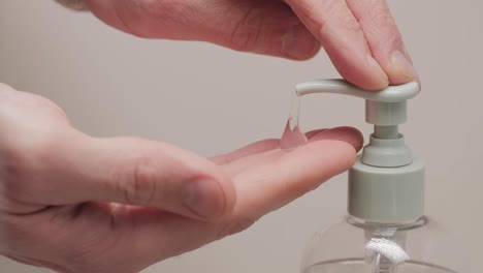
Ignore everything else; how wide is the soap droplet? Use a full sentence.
The real width of the soap droplet is roughly 0.9cm.
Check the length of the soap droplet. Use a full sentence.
The overall length of the soap droplet works out to 2.3cm.
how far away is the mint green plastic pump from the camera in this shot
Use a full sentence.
The photo places the mint green plastic pump at a depth of 48.1cm.
